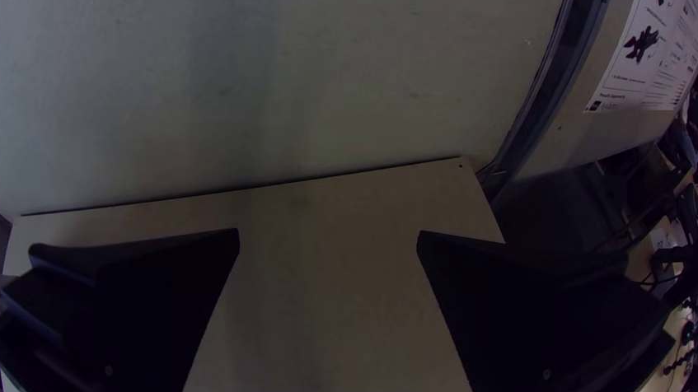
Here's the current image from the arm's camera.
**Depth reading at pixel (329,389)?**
0.303 metres.

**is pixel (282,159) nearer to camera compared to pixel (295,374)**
No.

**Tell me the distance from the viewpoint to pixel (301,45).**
0.283 metres.

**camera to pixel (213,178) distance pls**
0.441 metres.

